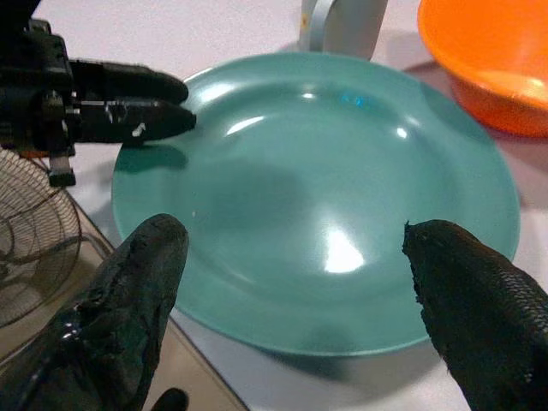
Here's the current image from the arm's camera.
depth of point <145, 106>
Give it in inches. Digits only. 7.5
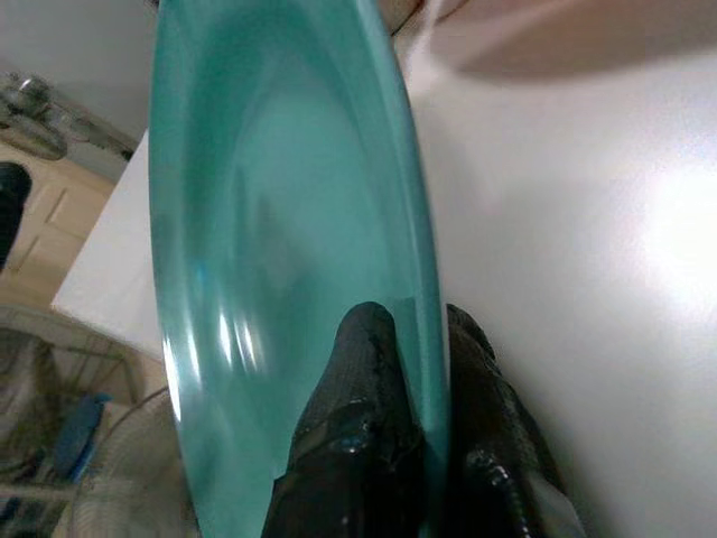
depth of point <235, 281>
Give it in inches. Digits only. 7.7
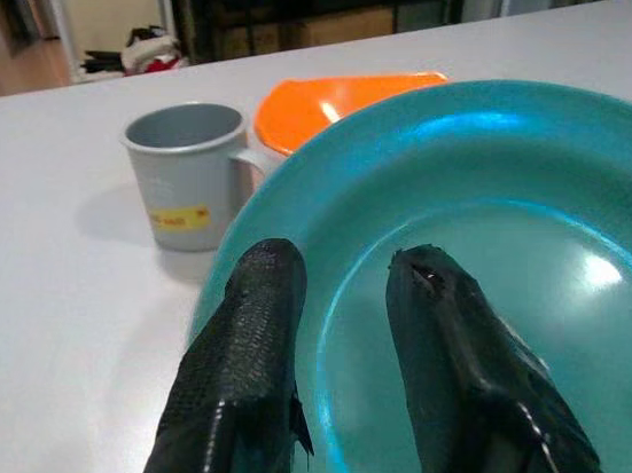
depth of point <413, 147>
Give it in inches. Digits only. 6.2
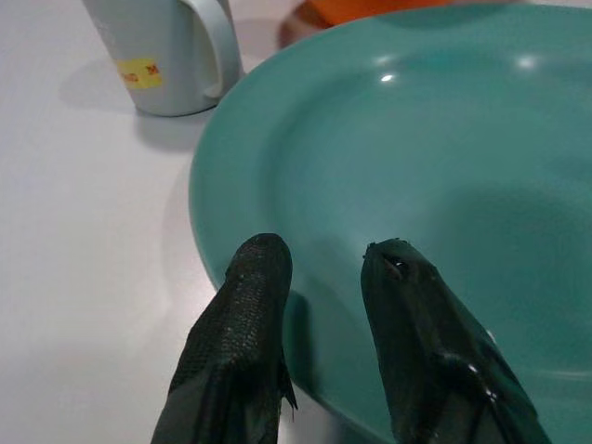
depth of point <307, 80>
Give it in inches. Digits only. 7.3
